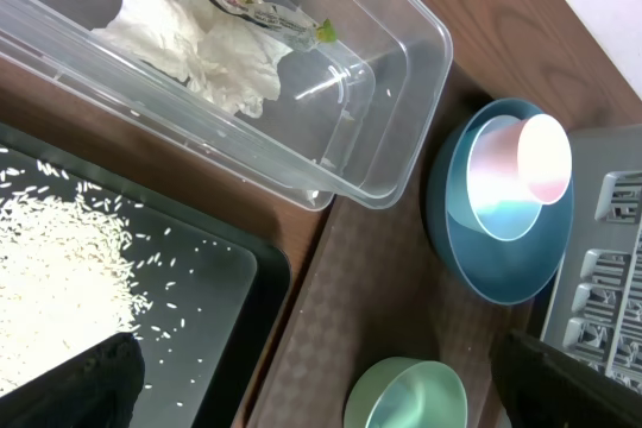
Query: how much do we shift the wrist sideways to center the fingers on the pink cup
Use a full sentence.
Result: To be in line with the pink cup, the fingertips should slide 6.6 inches right.
Query: Is the small pale-blue bowl at x=505, y=268 leftward or rightward of the gripper? Use a full sentence.
Result: With respect to the fingers, the small pale-blue bowl at x=505, y=268 is located on the right.
Query: Relative to my gripper, is the mint-green bowl at x=408, y=392 on the left or the right? Use a full sentence.
Result: To reach the mint-green bowl at x=408, y=392, the hand has to go right.
Query: In camera terms, does the TCP go up or down to point at the mint-green bowl at x=408, y=392? Use a full sentence.
Result: To aim directly at the mint-green bowl at x=408, y=392, the end effector must shift, in its own camera frame, down.
